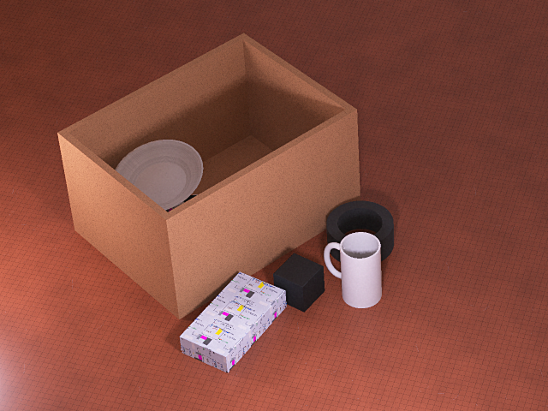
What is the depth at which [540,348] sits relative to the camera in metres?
2.869

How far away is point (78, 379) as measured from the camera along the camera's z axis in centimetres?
287.7

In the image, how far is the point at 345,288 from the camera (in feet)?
9.680

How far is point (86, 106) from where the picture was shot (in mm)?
3407

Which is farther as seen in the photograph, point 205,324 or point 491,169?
point 491,169

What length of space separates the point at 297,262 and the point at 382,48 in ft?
2.231

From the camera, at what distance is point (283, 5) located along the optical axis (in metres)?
3.616

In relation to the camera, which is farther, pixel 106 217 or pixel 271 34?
pixel 271 34

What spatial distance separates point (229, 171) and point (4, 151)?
42.5 centimetres

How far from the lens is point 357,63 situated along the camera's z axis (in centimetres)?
345.7

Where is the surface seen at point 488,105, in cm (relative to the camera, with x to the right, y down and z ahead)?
(39.7, -18.5, 333.8)

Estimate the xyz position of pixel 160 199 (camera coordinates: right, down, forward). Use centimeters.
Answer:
(-19.1, -1.1, 303.6)

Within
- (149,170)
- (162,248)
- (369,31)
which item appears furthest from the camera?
(369,31)

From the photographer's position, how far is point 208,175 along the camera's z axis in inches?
127.15

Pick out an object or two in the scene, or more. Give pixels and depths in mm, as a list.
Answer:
- mug [358, 269]: 2902 mm
- box [233, 322]: 2899 mm

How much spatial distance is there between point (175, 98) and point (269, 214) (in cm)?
29.6

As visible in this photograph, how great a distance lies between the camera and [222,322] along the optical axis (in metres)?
2.900

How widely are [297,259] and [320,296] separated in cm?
7.4
